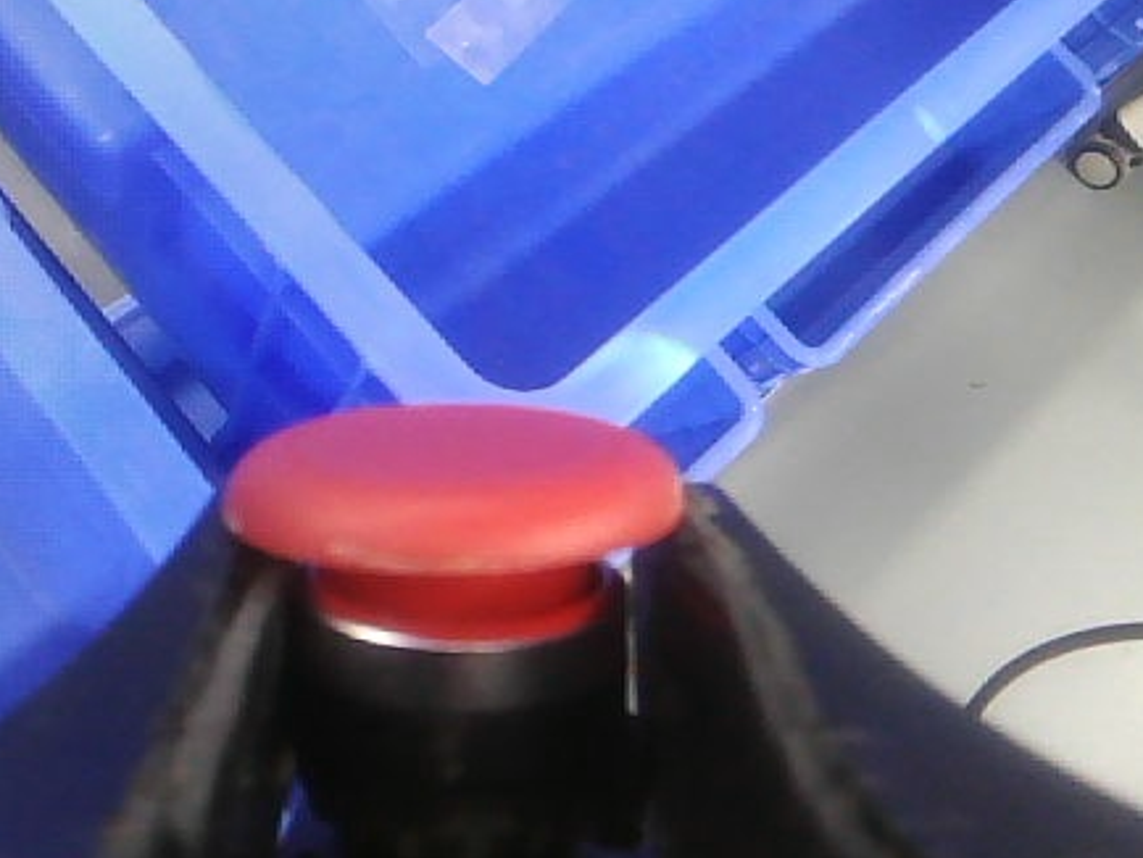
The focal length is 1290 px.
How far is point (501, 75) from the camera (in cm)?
48.7
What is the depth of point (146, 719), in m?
0.066
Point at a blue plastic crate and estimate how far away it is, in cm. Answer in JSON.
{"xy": [533, 53], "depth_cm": 49.6}
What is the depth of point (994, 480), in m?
1.404
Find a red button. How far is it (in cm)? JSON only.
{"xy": [451, 522], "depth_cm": 8.3}
